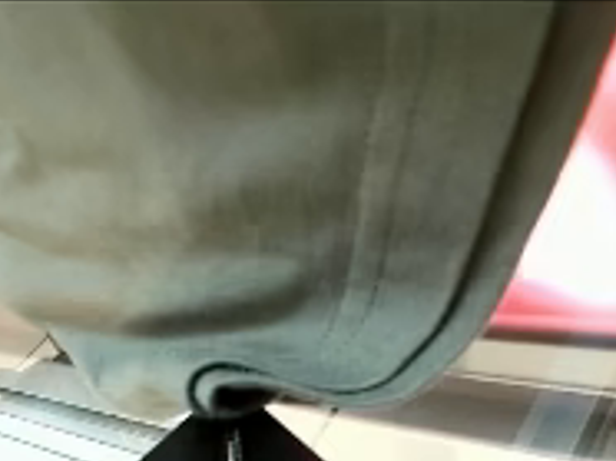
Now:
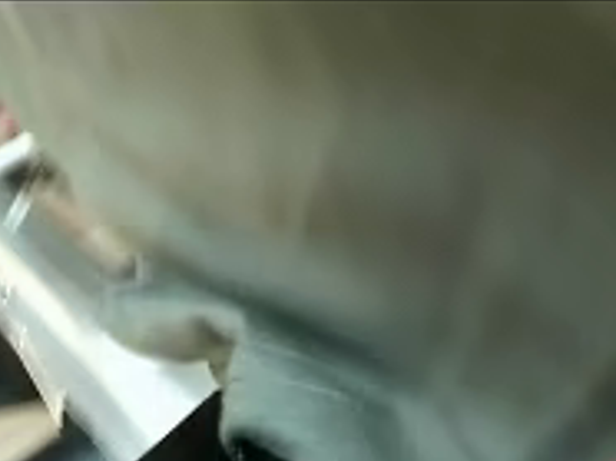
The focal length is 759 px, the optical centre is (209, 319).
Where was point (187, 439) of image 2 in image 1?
on the gripper
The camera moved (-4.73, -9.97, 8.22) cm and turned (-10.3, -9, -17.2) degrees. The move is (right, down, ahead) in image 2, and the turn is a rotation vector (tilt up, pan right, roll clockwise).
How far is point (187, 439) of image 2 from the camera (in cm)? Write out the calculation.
In image 1: it moves with the camera, so can't triangulate
Depth ≈ 13.6 cm
